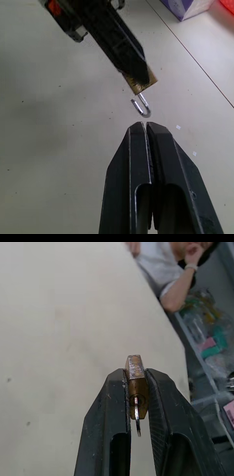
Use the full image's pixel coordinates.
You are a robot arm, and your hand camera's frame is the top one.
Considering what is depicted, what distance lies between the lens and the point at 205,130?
0.767 ft

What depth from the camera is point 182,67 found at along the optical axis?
279 millimetres

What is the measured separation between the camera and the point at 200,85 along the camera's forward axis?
270mm

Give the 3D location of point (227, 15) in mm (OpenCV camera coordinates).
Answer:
(227, -209, 379)

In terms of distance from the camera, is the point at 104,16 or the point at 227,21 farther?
the point at 227,21

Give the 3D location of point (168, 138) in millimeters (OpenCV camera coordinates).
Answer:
(20, 9, 74)

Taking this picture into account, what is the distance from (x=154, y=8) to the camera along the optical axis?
32.5 cm

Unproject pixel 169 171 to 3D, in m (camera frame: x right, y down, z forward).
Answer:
(0.017, 0.017, 0.061)

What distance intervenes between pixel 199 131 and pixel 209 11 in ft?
0.912

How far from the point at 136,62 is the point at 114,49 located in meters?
0.018

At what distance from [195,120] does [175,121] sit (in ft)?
0.102

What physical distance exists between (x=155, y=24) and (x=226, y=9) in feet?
0.661

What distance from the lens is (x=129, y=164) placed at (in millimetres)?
65

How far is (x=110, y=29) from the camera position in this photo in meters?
0.132

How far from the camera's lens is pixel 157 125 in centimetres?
8.5

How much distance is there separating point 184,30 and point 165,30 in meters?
0.038

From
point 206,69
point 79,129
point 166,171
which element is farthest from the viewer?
point 206,69

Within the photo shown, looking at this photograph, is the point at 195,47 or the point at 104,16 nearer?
the point at 104,16

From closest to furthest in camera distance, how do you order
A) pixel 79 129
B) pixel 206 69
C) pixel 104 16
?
pixel 104 16
pixel 79 129
pixel 206 69

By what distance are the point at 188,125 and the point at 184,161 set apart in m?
0.176

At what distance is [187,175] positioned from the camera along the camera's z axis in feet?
0.202

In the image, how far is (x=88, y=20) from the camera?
0.132 meters

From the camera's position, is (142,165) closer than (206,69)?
Yes
